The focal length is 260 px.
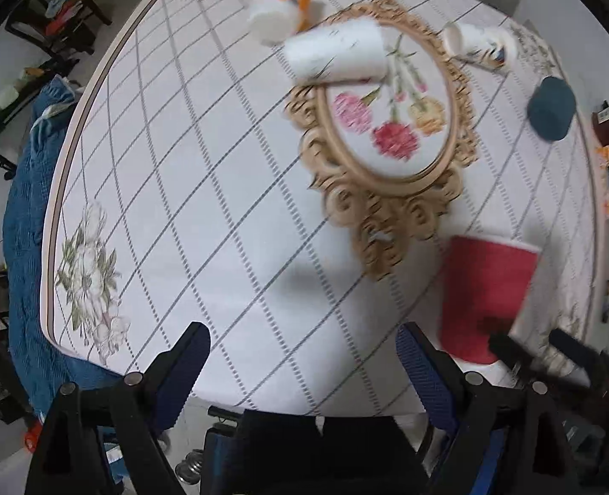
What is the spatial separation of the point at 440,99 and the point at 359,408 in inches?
13.24

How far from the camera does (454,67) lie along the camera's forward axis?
0.745 feet

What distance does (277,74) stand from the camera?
0.228m

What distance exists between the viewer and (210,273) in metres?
0.221

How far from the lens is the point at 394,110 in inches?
8.90

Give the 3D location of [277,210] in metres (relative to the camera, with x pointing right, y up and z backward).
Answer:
(-0.023, 0.032, -0.223)

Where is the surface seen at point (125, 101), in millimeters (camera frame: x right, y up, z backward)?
(-223, 182, -227)

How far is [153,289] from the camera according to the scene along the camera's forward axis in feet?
0.721

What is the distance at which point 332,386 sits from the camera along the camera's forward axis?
215mm

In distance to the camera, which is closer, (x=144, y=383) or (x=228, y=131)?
(x=144, y=383)

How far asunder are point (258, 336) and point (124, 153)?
9.65 inches

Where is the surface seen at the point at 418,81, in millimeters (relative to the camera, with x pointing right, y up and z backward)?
(128, 185, -227)

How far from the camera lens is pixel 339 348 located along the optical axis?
0.217m

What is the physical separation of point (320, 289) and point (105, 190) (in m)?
0.258

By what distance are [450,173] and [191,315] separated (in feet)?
0.938

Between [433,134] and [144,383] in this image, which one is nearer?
[144,383]

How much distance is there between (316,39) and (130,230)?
0.836 ft

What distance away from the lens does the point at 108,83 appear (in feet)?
0.750

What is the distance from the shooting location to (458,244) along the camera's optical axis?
0.608 feet

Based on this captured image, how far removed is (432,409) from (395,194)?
19.0 cm

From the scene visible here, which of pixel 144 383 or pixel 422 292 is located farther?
pixel 422 292
